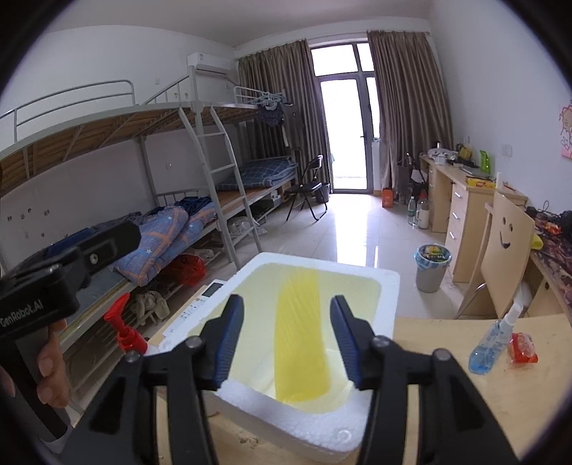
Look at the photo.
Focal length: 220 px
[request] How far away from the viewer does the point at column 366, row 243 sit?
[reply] around 6.7 feet
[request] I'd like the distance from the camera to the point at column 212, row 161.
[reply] around 9.8 feet
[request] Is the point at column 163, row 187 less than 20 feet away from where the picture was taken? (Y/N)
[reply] Y
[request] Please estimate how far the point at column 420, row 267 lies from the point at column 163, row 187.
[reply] around 8.9 feet
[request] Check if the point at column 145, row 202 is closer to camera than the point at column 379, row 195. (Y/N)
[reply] Y
